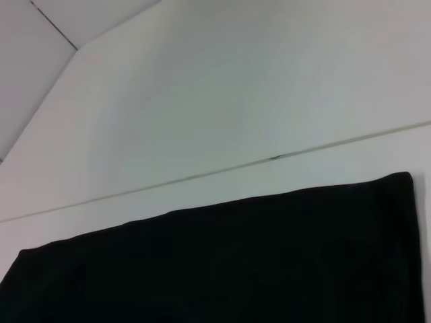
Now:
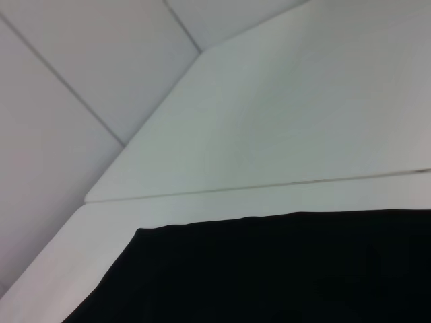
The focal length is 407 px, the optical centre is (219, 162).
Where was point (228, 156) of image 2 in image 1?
[109, 160]
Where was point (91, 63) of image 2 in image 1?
out of view
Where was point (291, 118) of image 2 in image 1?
[166, 115]
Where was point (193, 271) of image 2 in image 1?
[77, 287]
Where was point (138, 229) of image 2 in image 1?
[21, 251]
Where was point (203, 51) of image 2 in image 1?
[78, 48]
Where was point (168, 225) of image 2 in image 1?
[52, 241]
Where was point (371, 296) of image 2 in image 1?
[235, 283]
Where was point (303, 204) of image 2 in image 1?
[178, 201]
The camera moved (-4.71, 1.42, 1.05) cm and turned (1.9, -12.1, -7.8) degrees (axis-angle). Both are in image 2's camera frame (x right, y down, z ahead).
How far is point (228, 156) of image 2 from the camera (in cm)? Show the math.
Match in image 1: (109, 160)
Lens distortion: small
With the camera's turn undone = (109, 160) rotated by (-1.9, 12.1, 7.8) degrees = (198, 165)
Parallax in x = 198 - 228 = -30 px
Pixels from centre = 198 - 219 = -21 px
Depth = (focal length * move right - pixels from centre * move ahead) / parallax = (407 * (-4.71) - (-21) * 1.05) / (-30) = (-1916.97 - (-22.05)) / (-30) = -1894.92 / (-30) = 63.2 cm
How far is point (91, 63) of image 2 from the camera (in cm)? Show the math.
Match in image 1: out of view, so can't triangulate
Estimated depth ≈ 91.1 cm
